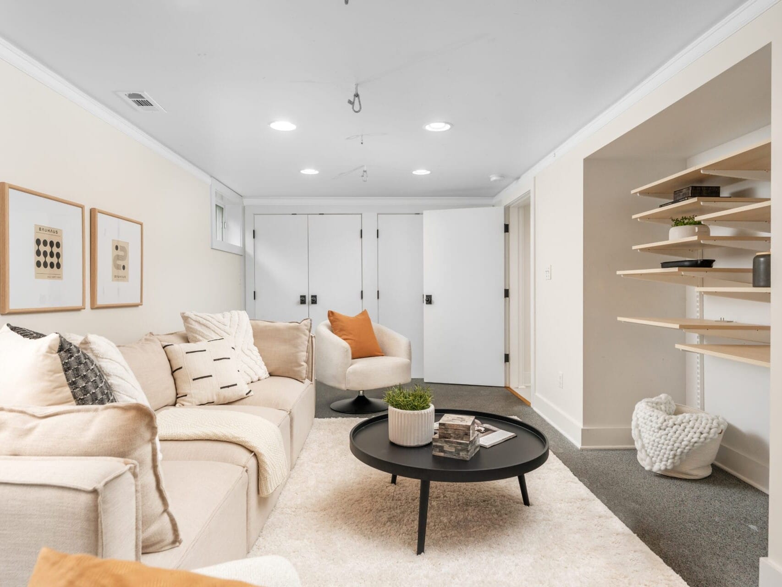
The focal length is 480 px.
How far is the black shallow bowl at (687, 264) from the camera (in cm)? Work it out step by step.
Endpoints: (660, 263), (714, 263)
Physical size ≈ 27.0 cm
Apparent size = 714 - 660 = 54 px
Depth = focal length * physical size / apparent size = 480 * 27.0 / 54 = 240.0 cm
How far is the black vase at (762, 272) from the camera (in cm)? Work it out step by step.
Endpoints: (761, 253), (761, 287)
Physical size ≈ 12.3 cm
Apparent size = 287 - 253 = 34 px
Depth = focal length * physical size / apparent size = 480 * 12.3 / 34 = 173.6 cm
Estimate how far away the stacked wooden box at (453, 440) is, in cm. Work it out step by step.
Endpoints: (433, 436), (479, 436)
Physical size ≈ 20.3 cm
Apparent size = 479 - 433 = 46 px
Depth = focal length * physical size / apparent size = 480 * 20.3 / 46 = 211.8 cm
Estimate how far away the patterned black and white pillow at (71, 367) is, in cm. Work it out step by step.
Endpoints: (0, 399), (116, 399)
Physical size ≈ 34.3 cm
Apparent size = 116 - 0 = 116 px
Depth = focal length * physical size / apparent size = 480 * 34.3 / 116 = 141.9 cm
